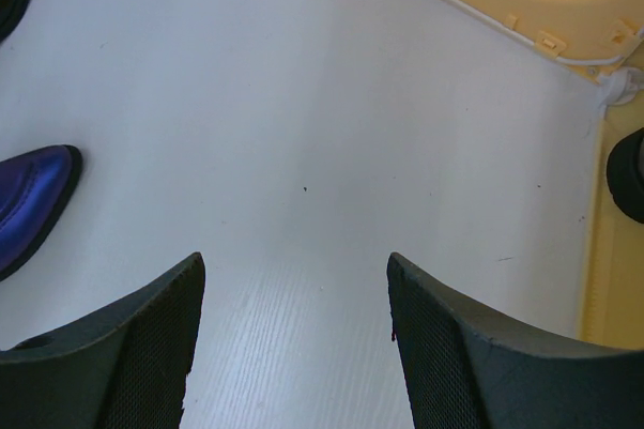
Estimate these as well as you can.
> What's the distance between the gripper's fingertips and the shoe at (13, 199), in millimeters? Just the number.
351
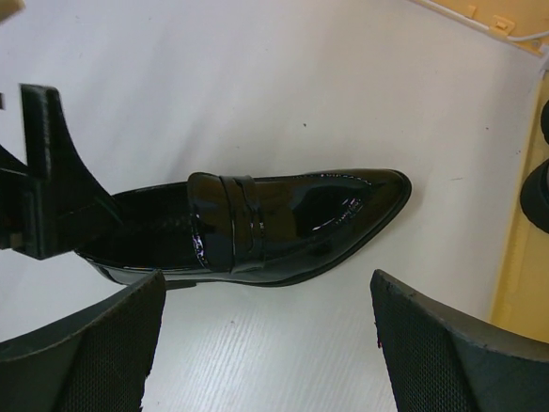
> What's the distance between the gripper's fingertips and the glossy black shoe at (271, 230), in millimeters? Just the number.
160
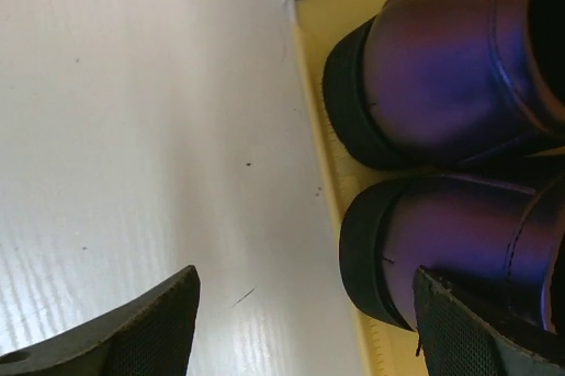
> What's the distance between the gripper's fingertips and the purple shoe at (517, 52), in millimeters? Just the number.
95
